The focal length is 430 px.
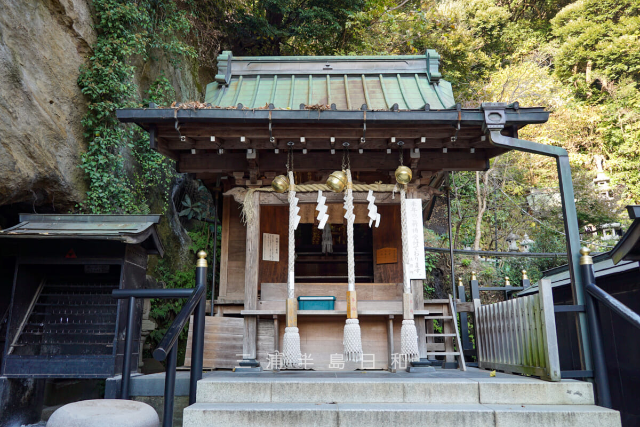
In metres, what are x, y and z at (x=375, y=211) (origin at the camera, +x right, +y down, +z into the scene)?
(0.85, -0.03, 6.53)

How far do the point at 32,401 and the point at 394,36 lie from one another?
13897 millimetres

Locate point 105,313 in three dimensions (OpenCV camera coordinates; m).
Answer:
(-2.97, 1.38, 5.92)

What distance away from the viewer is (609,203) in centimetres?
1568

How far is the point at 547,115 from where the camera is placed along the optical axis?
5617 millimetres

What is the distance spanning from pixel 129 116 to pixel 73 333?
2880mm

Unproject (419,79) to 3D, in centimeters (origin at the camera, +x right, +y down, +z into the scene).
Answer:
(170, -228, 733)

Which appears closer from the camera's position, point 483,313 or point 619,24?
point 483,313

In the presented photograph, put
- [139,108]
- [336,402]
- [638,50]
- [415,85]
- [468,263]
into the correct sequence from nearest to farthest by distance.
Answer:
[336,402], [139,108], [415,85], [468,263], [638,50]

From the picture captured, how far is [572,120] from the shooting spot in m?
17.1

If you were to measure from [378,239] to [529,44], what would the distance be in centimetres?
1564

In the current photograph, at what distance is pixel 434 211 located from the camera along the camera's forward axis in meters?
18.1

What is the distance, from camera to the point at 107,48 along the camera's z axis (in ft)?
27.9

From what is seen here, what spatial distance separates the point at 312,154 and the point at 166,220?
17.3 ft

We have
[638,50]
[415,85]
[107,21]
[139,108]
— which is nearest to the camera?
[139,108]

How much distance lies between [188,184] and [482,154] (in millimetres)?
8546

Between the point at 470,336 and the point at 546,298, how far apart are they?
909cm

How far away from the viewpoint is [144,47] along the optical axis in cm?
921

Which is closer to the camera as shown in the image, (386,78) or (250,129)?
(250,129)

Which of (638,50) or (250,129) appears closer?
(250,129)

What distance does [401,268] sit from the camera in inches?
309

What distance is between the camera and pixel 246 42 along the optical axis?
13961mm

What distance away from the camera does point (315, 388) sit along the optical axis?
4230 millimetres
